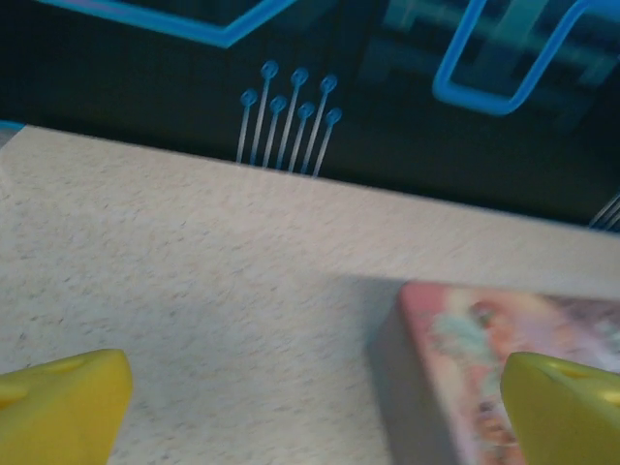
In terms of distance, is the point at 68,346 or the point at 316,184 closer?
the point at 68,346

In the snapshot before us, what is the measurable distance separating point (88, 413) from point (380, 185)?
533 mm

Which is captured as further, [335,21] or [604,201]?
[604,201]

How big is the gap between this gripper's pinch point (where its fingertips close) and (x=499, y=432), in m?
0.184

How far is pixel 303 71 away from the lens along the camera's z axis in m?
0.455

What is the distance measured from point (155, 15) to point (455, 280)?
1.482ft

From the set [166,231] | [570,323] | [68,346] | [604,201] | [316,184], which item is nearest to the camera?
[68,346]

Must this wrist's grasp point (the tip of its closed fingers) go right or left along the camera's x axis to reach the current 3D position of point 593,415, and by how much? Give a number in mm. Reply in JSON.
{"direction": "right", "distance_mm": 48}

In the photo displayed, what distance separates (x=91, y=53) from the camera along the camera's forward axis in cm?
42.9

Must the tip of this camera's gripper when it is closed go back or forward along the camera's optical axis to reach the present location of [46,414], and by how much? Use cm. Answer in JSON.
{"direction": "back", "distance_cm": 2.7}

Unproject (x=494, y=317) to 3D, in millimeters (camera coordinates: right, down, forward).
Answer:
(142, 66, 288)

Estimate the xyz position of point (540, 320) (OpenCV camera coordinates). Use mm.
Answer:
(185, 71, 300)

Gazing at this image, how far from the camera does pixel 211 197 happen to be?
0.445m

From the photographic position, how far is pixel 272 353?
0.314 m

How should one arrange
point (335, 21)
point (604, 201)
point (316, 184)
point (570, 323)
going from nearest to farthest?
point (570, 323) < point (335, 21) < point (316, 184) < point (604, 201)

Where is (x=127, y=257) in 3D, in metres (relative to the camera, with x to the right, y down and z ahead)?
(-0.170, 0.023, 0.349)

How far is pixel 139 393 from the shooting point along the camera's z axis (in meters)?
0.264

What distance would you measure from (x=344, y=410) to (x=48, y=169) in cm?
39.4

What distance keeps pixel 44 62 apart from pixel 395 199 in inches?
18.56

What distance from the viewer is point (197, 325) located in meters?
0.315

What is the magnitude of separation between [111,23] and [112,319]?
0.324 meters

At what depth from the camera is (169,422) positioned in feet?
0.838

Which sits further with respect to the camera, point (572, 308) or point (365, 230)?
point (365, 230)

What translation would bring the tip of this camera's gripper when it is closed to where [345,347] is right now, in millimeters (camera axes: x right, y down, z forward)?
(30, 69, 244)

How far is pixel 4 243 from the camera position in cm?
32.6

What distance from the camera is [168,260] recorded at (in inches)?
14.11

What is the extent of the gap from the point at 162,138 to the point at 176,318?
285 millimetres
